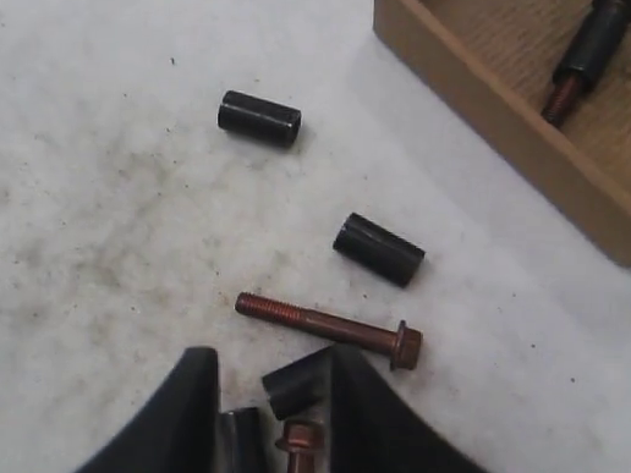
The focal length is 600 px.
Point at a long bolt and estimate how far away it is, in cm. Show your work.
Location: (327, 325)
Edges: (261, 295), (419, 351)
Apparent size = sqrt((419 - 261)^2 + (351 - 295)^2) = 168 px
True size ≈ 6.6 cm
Depth = focal length * true size / apparent size = 600 * 6.6 / 168 = 23.6 cm
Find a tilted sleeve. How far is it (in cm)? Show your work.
Location: (302, 380)
Edges: (293, 361), (313, 405)
Apparent size = sqrt((313 - 293)^2 + (405 - 361)^2) = 48 px
True size ≈ 1.7 cm
Depth = focal length * true size / apparent size = 600 * 1.7 / 48 = 21.2 cm
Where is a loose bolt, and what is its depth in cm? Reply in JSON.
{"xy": [298, 472], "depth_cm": 21.8}
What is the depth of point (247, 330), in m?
0.245
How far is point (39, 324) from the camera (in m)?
0.251
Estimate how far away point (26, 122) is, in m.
0.279
